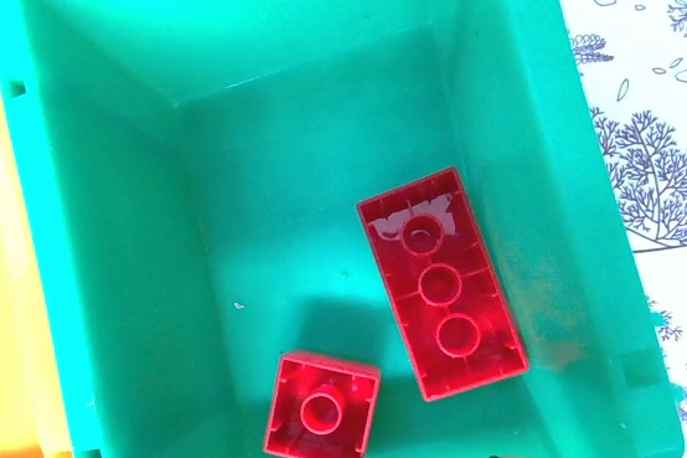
### Pushing the smooth rectangular green bin located at x=201, y=142 leftward: does that bring it nearer the image centre? Return JSON.
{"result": "no"}

### Does a rightward nudge carry the smooth rectangular green bin located at x=201, y=142 toward the centre or away from the centre of the image? Return JSON.
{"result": "toward the centre"}

